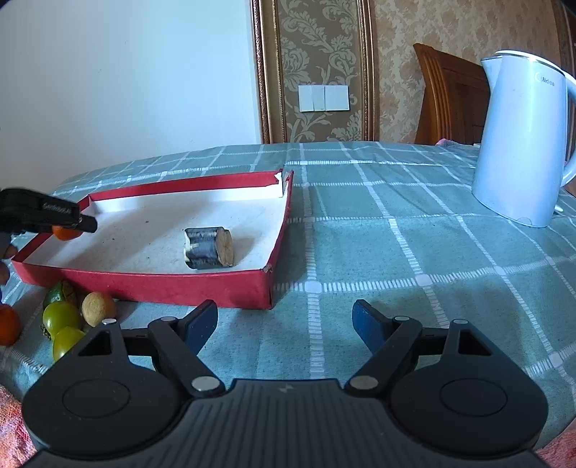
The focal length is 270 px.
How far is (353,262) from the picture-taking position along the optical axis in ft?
0.722

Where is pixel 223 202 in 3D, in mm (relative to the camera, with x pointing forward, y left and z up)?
(325, 77, 46)

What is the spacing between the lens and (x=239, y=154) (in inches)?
21.24

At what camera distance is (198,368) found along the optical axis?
6.2cm

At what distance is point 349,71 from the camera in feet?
2.443

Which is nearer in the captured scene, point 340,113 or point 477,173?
point 477,173

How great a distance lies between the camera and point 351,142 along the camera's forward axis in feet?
1.904

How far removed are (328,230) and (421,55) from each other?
3.200ft

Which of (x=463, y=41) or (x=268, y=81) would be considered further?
(x=463, y=41)

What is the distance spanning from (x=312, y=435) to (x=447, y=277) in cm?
19.8

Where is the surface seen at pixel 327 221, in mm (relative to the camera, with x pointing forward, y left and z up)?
(280, -44, 19)

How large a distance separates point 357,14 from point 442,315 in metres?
0.948

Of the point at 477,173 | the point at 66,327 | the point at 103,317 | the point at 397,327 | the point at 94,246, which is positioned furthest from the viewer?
the point at 477,173

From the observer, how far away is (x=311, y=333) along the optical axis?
16.2 cm

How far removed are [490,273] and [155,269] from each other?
303 mm

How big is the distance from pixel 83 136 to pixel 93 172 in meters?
0.262

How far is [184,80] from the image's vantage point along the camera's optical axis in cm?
71.9

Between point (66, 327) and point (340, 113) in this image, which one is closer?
point (66, 327)

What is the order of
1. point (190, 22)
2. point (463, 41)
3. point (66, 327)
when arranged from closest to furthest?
point (66, 327) → point (190, 22) → point (463, 41)

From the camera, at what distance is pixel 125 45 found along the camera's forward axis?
593 mm

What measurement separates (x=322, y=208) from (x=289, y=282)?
130mm

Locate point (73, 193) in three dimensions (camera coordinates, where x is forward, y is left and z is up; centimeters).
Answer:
(46.9, 48.5, 10.6)

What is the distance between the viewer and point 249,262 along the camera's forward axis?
0.738 feet
